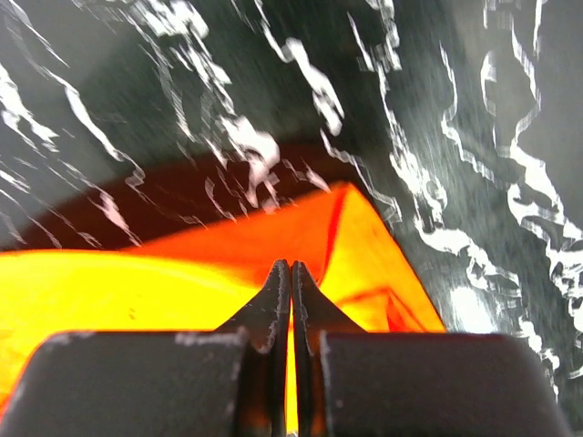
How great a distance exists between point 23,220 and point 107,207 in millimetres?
82

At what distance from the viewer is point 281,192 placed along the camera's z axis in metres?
0.24

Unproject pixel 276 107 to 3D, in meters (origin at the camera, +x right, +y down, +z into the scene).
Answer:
(-0.011, -0.067, 0.210)

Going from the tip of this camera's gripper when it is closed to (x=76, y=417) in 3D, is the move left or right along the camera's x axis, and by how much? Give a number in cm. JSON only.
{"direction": "left", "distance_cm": 1.6}

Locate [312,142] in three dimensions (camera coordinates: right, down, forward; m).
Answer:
(0.011, -0.048, 0.217)

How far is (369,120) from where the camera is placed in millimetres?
205

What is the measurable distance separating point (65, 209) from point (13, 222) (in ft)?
0.18

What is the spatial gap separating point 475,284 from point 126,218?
0.843 ft

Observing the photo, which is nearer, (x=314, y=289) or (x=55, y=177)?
(x=314, y=289)

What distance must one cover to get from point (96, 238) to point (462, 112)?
0.898ft

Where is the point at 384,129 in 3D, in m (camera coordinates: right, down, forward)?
(0.052, -0.054, 0.206)

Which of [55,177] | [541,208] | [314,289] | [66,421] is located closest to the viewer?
[66,421]

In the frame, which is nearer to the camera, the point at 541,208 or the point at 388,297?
the point at 541,208

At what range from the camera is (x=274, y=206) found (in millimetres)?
241

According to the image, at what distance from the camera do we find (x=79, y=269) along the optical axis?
30.0 centimetres

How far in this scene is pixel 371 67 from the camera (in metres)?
0.19

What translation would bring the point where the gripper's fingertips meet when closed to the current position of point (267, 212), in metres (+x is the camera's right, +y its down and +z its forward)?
(-0.017, -0.026, 0.095)

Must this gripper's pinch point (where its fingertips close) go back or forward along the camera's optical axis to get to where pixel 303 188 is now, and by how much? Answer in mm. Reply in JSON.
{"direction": "forward", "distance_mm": 83}

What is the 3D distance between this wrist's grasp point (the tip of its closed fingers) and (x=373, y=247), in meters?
0.11

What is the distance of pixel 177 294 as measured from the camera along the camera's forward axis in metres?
0.29

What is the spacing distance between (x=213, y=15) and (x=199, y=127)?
0.06 metres

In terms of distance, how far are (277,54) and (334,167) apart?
7.3cm

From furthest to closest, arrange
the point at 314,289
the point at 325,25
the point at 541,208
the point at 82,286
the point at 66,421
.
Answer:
1. the point at 82,286
2. the point at 541,208
3. the point at 325,25
4. the point at 314,289
5. the point at 66,421

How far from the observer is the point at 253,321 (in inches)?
3.32

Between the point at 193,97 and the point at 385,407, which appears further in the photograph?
the point at 193,97

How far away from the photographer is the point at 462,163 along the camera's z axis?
209 millimetres

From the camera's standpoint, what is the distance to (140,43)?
20.4 centimetres
